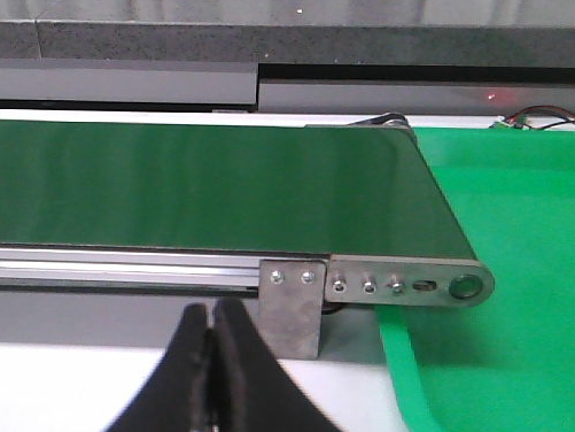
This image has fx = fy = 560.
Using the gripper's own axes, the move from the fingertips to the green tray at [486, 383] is 14.2 cm to the right, 13.0 cm down and 15.0 cm forward.
